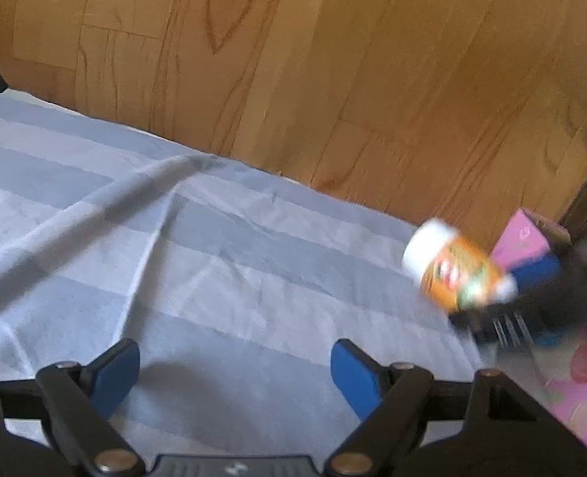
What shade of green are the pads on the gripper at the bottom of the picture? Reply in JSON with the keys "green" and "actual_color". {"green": false, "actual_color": "blue"}
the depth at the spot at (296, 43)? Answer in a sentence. The scene depth at the spot at (296, 43) is 31.3 cm.
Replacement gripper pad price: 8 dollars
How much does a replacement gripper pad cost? A replacement gripper pad costs 8 dollars.
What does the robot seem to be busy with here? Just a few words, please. Possibly handling objects on a cloth
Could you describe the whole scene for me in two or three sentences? A striped cloth in pale blue-grey shades is spread out in front of a brown wood-grain surface. Black gripper parts with blue pads show along the bottom edge. On the right there is a blurry orange and white object, with dark and pink things close by.
